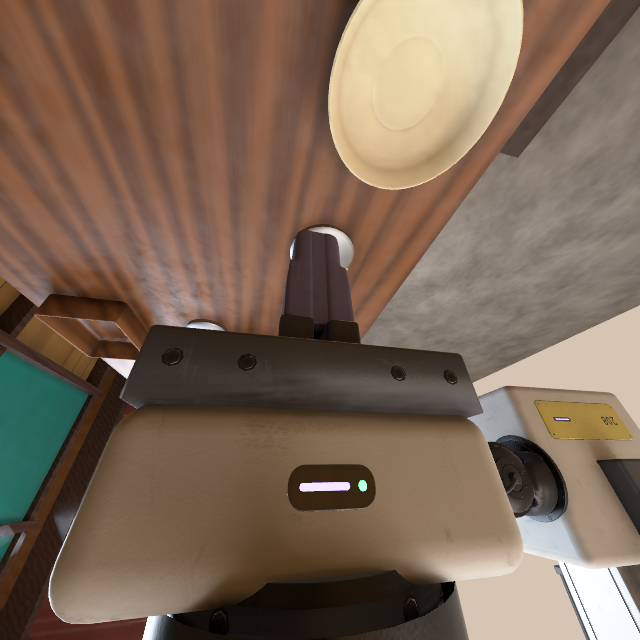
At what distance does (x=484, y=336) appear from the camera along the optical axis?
2.493 metres

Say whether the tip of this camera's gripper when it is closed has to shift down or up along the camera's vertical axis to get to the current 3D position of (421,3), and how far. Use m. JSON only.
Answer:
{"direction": "up", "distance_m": 0.255}

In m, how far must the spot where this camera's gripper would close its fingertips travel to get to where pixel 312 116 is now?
0.273

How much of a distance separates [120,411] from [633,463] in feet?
11.768

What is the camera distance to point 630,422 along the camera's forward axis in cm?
50.2

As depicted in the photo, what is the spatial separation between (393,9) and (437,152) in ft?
0.453

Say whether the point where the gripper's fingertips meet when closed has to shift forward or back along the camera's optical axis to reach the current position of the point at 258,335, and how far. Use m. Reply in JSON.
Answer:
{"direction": "back", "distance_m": 0.060}

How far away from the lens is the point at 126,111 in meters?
0.285

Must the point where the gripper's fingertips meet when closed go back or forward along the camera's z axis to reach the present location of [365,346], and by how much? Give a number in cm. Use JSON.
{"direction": "back", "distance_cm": 5.4}

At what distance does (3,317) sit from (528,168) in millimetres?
3289

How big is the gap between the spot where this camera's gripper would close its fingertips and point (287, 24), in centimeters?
28.0

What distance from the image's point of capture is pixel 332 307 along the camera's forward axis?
0.087 meters

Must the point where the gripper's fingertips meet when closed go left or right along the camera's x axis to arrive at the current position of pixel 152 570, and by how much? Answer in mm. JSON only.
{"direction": "left", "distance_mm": 22}

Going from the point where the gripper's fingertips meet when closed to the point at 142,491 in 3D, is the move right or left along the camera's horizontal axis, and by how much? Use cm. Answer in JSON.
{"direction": "left", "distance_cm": 2.8}

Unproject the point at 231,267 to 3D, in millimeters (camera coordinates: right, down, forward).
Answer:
(-183, -109, 493)

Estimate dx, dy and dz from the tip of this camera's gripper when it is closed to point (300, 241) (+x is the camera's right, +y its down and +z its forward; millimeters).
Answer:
(-4, -3, -23)

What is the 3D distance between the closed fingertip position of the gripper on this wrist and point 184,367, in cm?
8.6

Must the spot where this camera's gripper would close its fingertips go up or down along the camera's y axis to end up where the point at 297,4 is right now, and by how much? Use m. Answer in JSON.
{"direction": "up", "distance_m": 0.265}

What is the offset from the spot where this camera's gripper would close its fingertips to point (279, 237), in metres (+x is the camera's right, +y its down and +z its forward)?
(-0.069, -0.119, 0.307)

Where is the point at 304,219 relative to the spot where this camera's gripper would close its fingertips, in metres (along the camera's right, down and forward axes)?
(-0.021, -0.140, 0.278)
